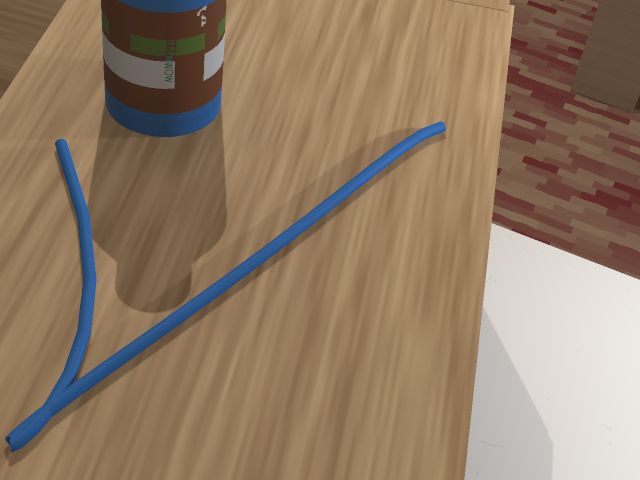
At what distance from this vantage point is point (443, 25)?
665 mm

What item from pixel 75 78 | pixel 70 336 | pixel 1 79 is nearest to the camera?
pixel 70 336

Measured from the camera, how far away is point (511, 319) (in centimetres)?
79.2

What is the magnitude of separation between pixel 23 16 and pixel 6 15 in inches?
0.55

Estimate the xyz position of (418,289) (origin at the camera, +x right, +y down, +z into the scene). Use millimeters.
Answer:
(45, 23, 506)

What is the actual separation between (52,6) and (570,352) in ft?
1.43

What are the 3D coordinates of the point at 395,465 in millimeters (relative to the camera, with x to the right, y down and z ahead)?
(30, 90, 436)

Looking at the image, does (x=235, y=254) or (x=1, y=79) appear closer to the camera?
(x=235, y=254)

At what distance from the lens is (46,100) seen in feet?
1.89

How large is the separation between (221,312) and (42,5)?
1.227 ft

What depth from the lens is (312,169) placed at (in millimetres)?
558

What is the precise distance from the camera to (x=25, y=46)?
0.80 meters

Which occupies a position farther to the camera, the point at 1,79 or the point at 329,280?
the point at 1,79

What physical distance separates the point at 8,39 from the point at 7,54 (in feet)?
0.05

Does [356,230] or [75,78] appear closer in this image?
[356,230]

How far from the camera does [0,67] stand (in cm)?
81.7

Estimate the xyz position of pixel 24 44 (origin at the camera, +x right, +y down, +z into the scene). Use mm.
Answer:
(-214, -142, 794)

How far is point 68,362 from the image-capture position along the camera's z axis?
44.8cm

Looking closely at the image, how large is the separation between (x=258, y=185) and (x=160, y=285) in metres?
0.08

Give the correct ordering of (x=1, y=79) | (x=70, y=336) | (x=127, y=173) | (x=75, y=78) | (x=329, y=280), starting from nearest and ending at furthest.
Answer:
(x=70, y=336) → (x=329, y=280) → (x=127, y=173) → (x=75, y=78) → (x=1, y=79)

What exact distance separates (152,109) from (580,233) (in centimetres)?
135.8

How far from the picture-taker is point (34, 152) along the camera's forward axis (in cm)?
54.5

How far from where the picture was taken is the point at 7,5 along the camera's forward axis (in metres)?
0.78
